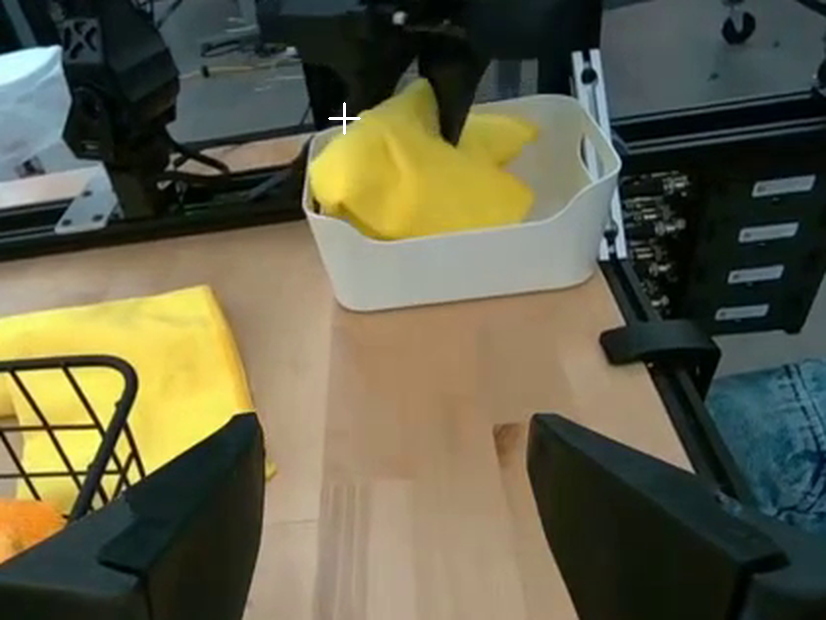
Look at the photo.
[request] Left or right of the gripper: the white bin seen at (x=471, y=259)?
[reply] Right
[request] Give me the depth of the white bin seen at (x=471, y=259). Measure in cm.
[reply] 40.8 cm
